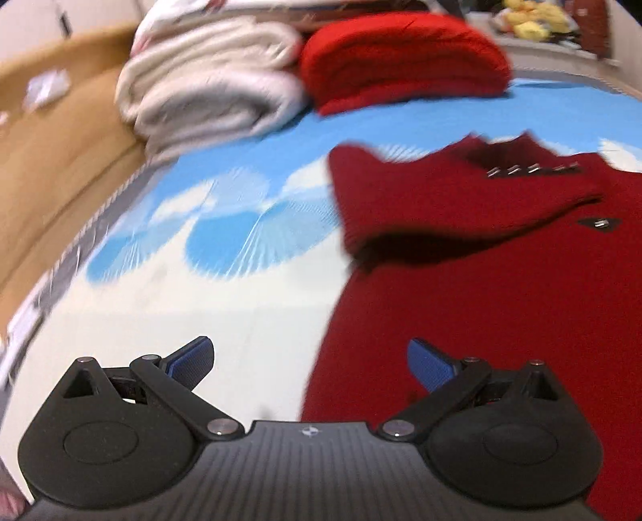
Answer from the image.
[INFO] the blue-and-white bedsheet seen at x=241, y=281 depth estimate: 32.8 cm
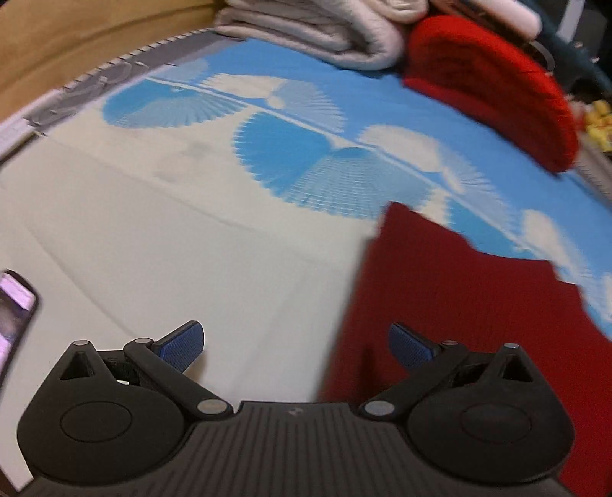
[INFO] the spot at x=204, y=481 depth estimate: 3.7 cm
